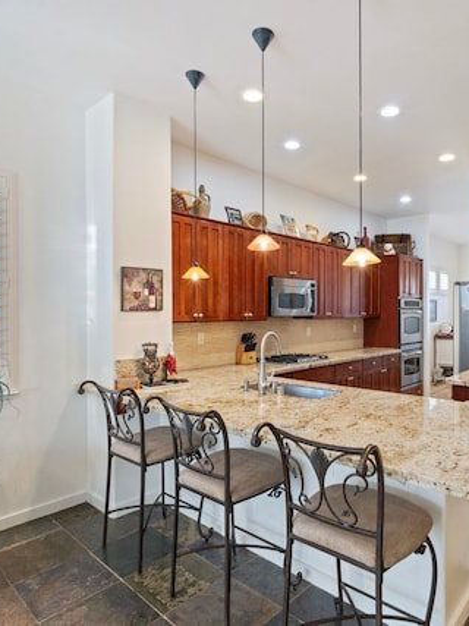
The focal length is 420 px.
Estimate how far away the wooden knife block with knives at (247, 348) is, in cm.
460.2
